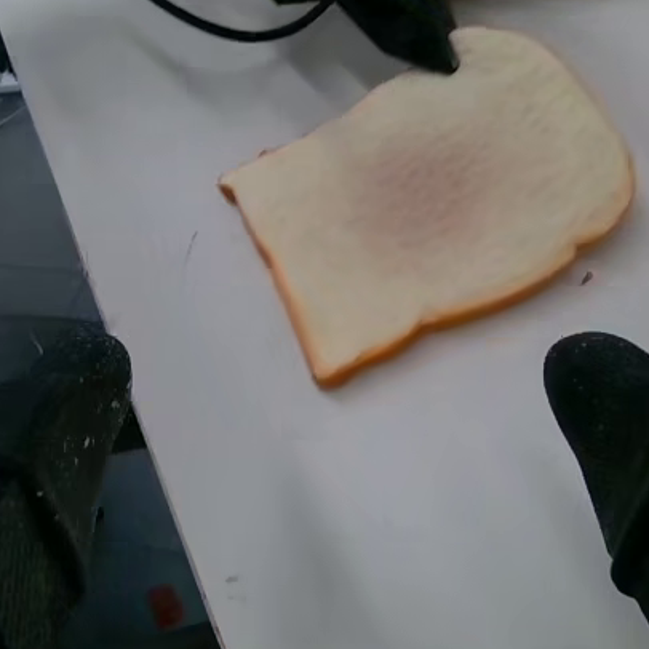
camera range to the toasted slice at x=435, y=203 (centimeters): 24.9
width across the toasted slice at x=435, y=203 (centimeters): 15.4
